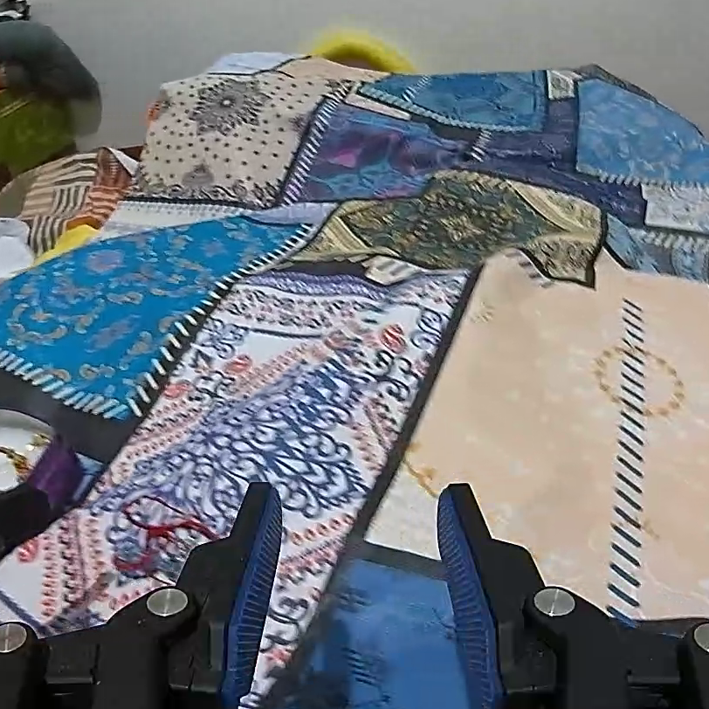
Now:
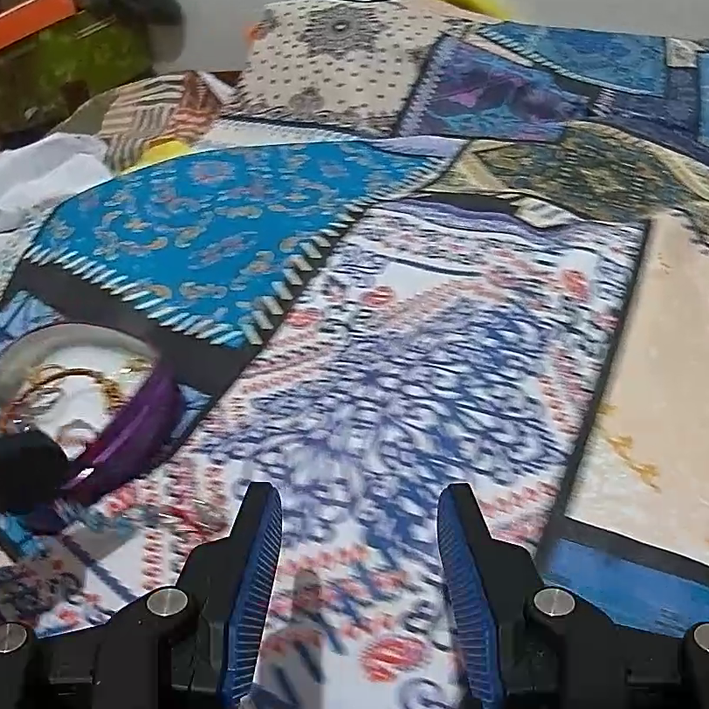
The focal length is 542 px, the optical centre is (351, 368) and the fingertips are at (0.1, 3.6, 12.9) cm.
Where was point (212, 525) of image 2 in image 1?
[89, 564]
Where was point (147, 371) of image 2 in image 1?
[47, 446]
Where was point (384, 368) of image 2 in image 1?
[220, 429]
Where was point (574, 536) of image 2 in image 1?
[371, 556]
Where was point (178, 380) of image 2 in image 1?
[76, 450]
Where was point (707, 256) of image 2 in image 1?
[548, 288]
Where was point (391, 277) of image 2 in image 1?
[249, 346]
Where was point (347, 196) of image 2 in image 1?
[218, 274]
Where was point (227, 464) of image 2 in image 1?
[101, 515]
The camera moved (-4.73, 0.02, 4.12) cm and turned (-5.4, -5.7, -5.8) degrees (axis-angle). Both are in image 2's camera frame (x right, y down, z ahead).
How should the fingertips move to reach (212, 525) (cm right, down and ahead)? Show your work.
In image 1: (89, 564)
Lens distortion: too large to triangulate
Estimated depth ≈ 16.6 cm
Right of the camera ≈ -4.5 cm
Down from the camera ≈ 5.1 cm
From the fingertips = (right, down, depth) − fingertips = (-4.5, 5.1, 16.6) − (0.1, 3.6, 12.9) = (-4.6, 1.5, 3.7) cm
Between the fingers? no
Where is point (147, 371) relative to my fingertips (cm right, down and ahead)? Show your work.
In image 1: (47, 446)
Lens distortion: too large to triangulate
Estimated depth ≈ 21.8 cm
Right of the camera ≈ -8.6 cm
Down from the camera ≈ 0.1 cm
From the fingertips = (right, down, depth) − fingertips = (-8.6, 0.1, 21.8) − (0.1, 3.6, 12.9) = (-8.7, -3.5, 8.9) cm
Between the fingers? no
